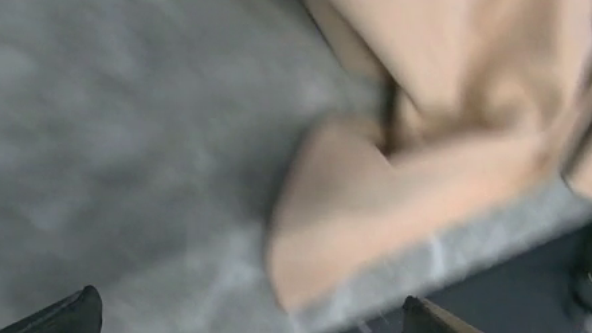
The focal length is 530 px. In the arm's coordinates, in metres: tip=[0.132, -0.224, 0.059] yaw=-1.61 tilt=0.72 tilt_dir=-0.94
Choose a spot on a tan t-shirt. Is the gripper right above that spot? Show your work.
Tan t-shirt: pixel (380, 204)
Where the gripper would land: (174, 239)
Offset right in the picture ≈ 0.087 m
Offset up in the picture ≈ -0.002 m
Picture right, in the arm's axes = (cos(yaw), sin(yaw)) = (cos(-1.61), sin(-1.61)) = (-0.039, -0.999)
Picture up, in the arm's axes = (-sin(yaw), cos(yaw)) = (0.999, -0.039)
Move = offset right · picture right + offset up · picture up = 0.087 · (-0.039, -0.999) + (-0.002) · (0.999, -0.039) = (-0.005, -0.087) m
Goal = tip + move = (0.132, -0.224) + (-0.005, -0.087) = (0.127, -0.311) m
Length of the move = √((-0.005)² + (-0.087)²) = 0.087 m
Lined up (within 0.02 m)? 0.087 ≥ 0.02, so no
